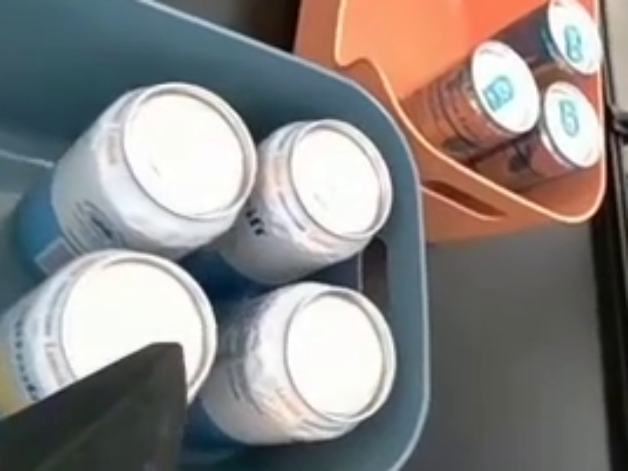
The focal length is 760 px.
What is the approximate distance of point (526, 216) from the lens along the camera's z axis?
430mm

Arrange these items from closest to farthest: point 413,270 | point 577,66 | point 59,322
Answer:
point 59,322 → point 413,270 → point 577,66

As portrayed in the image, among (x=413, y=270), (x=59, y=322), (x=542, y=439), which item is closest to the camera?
(x=59, y=322)

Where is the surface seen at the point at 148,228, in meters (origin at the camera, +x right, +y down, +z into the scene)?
(-0.061, -0.002, 0.285)

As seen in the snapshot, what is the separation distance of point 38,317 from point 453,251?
35.1 cm

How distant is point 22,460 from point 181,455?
30.5 cm

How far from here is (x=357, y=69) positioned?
386mm

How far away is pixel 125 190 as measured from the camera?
279 millimetres

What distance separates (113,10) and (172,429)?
23.9 centimetres

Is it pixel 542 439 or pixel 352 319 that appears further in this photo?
pixel 542 439

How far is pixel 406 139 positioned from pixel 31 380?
207mm

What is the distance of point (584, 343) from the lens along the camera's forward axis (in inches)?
24.01

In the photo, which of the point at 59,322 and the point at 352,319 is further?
the point at 352,319

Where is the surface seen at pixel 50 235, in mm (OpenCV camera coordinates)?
(-111, 0, 328)

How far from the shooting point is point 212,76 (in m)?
0.341

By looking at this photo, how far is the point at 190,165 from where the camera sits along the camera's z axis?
0.292m

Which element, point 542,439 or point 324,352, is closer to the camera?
point 324,352

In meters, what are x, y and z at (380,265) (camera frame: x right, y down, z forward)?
(0.033, 0.015, 0.365)

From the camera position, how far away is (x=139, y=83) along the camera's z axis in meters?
0.343

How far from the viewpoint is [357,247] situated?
1.097ft

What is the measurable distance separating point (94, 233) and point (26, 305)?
0.138 feet

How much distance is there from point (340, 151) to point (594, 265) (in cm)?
39.3

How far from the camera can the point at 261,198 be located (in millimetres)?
323
